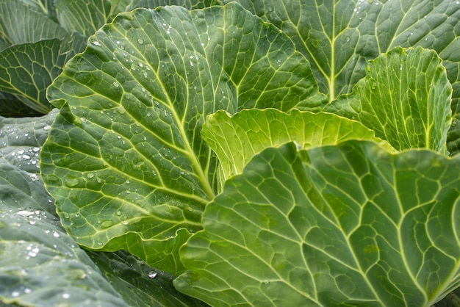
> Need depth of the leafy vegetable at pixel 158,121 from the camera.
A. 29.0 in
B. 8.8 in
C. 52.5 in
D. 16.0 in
A
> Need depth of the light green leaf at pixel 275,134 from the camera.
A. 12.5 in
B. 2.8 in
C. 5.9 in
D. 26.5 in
D
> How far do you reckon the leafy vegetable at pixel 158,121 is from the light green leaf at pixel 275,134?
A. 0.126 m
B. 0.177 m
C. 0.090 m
A
